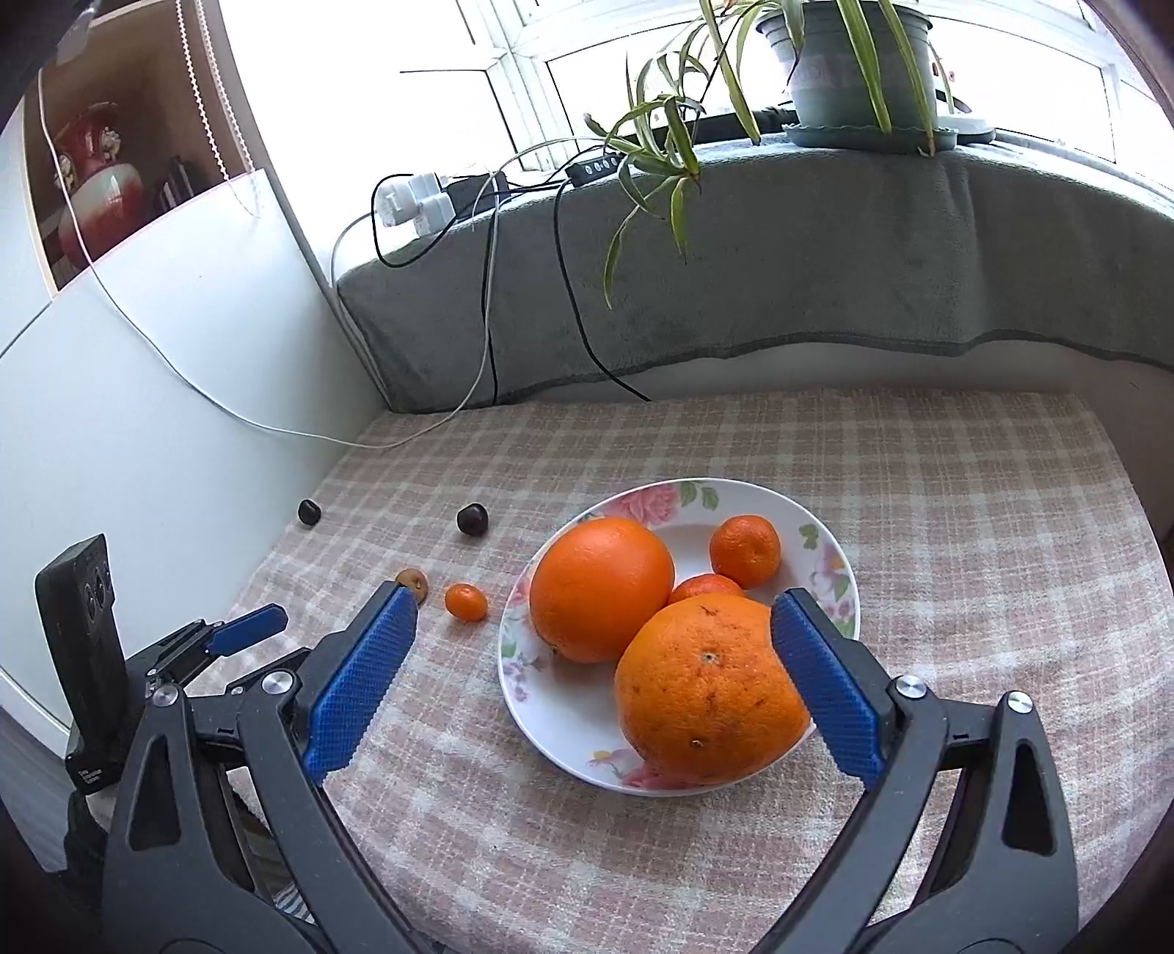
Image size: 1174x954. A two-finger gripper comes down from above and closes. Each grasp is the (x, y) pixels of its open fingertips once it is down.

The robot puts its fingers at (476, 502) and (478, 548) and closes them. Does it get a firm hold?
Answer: Yes

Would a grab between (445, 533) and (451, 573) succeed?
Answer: No

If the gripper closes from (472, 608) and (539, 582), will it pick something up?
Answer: No

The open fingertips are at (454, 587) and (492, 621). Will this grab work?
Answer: Yes

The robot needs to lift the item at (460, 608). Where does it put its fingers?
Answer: [[443, 629], [495, 583]]

